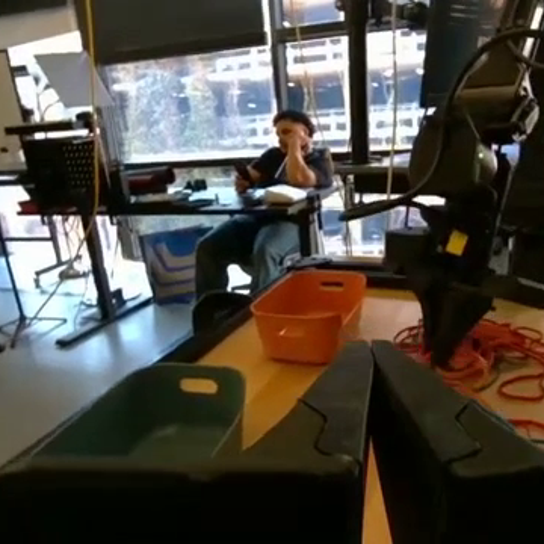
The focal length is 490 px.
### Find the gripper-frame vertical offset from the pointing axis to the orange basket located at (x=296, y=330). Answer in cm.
It's 17.3 centimeters down in the gripper's frame.

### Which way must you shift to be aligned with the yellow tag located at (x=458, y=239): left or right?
I'm going with right.

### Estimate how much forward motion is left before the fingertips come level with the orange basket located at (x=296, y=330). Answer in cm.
Close to 36.7 centimeters.

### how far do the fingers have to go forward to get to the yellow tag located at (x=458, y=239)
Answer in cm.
It's 31.7 centimeters.

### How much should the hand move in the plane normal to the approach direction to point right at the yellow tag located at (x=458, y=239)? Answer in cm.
The gripper should go 10.4 centimeters right and 6.0 centimeters down.

